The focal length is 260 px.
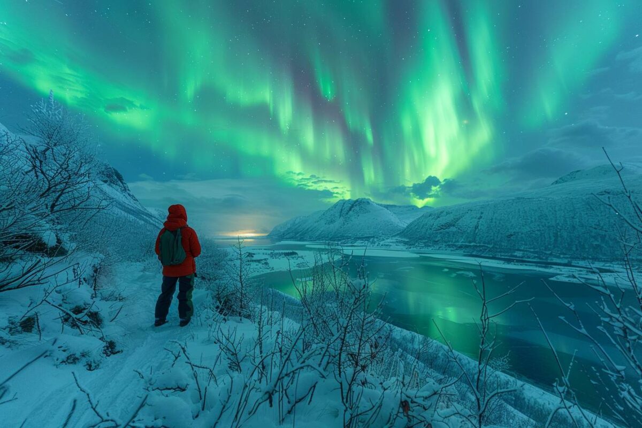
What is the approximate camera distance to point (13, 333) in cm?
344

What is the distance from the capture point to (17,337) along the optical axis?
340 centimetres

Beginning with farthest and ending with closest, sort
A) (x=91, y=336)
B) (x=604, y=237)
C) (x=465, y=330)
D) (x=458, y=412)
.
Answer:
(x=604, y=237) > (x=465, y=330) > (x=91, y=336) > (x=458, y=412)

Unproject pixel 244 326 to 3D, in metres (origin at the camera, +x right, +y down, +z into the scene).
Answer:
(-1.91, 2.79, 6.40)

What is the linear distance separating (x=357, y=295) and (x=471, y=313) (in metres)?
31.5

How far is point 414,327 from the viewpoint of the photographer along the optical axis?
24.2 meters

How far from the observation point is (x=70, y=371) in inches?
133

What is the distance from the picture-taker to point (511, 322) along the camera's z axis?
89.6 feet

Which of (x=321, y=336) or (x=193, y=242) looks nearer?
(x=321, y=336)

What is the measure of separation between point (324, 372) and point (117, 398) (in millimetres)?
2642

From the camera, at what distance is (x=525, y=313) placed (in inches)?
1208

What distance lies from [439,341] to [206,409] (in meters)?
25.8

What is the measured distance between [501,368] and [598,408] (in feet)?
15.9

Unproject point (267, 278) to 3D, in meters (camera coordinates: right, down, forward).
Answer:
(-9.31, 11.17, 44.50)

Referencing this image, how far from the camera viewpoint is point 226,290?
39.5ft

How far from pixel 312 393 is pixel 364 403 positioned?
56 cm

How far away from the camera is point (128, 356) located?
436cm

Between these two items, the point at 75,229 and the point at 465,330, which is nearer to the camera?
the point at 75,229

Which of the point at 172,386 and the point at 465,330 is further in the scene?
the point at 465,330

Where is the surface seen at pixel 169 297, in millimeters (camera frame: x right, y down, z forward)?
(-3483, 1922, 5898)

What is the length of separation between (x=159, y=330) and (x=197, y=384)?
3.89 m

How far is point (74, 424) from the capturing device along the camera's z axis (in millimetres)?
2672

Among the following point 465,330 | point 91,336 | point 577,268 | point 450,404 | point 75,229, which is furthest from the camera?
point 577,268
